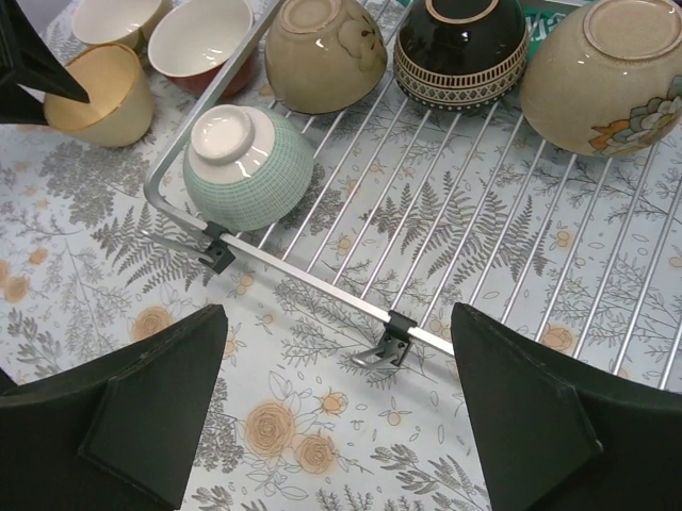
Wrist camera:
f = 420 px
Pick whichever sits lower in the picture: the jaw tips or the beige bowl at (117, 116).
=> the jaw tips
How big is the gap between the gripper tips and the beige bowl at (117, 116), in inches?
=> 14.9 inches
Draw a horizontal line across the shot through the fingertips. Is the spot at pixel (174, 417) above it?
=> no
